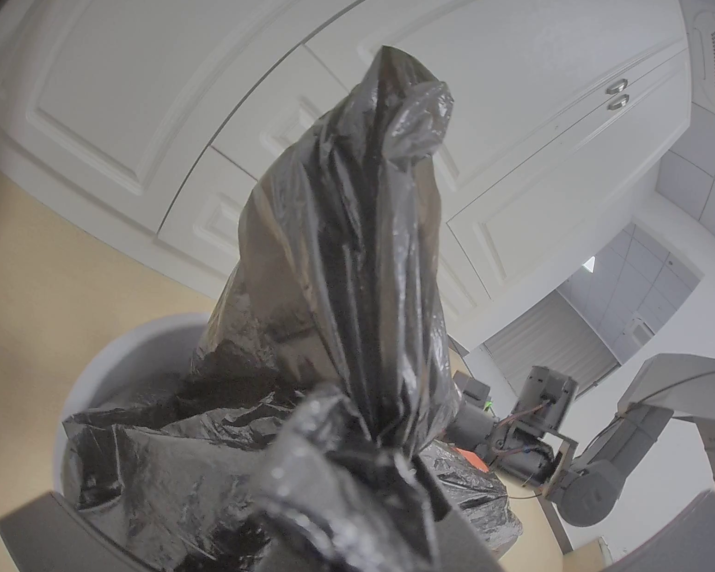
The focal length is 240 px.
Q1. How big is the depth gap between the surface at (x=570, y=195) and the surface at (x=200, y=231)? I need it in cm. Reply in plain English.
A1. The camera's distance to the surface at (x=570, y=195) is greater than its distance to the surface at (x=200, y=231) by 11.7 centimetres.

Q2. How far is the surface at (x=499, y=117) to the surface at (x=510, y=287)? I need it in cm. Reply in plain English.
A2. Taking depth into account, the surface at (x=499, y=117) and the surface at (x=510, y=287) are 53.2 centimetres apart.

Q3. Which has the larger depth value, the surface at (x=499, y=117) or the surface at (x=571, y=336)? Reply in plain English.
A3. Of the surface at (x=499, y=117) and the surface at (x=571, y=336), the one sitting further away is the surface at (x=571, y=336).

